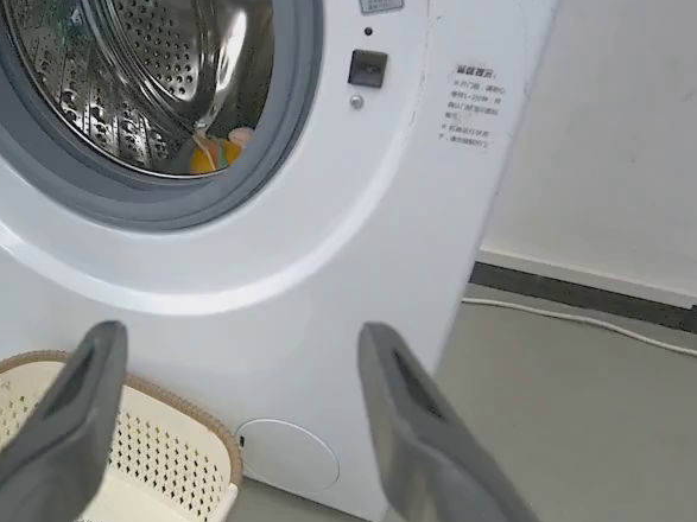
* **distance from camera to the spot at pixel (428,281):** 44.7 cm.
* **the spot at pixel (23,335) to the spot at pixel (433,249) depth separation:** 17.1 cm.
* **larger camera distance the spot at pixel (559,386) or the spot at pixel (367,496):** The spot at pixel (559,386).
* **3D dist the spot at pixel (405,115) to the spot at pixel (559,386):** 61.6 cm.
